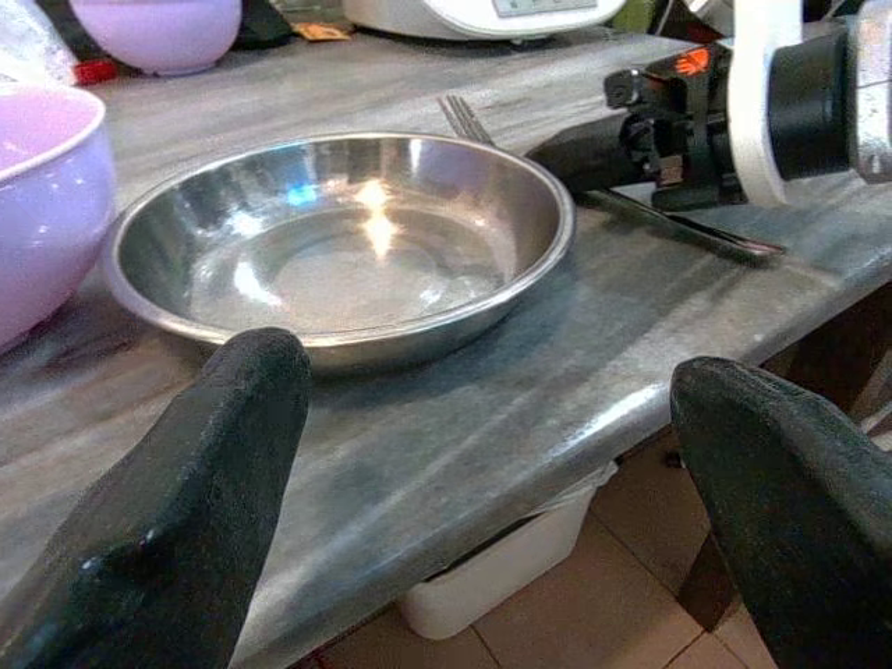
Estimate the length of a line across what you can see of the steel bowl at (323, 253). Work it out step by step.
Physical size ≈ 14.8 cm
Opposite edges: (103, 266), (571, 240)
Apparent size = √((571 − 103)² + (266 − 240)²) = 469 px
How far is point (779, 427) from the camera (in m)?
0.072
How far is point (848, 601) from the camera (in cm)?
6.0
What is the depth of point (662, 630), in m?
0.812
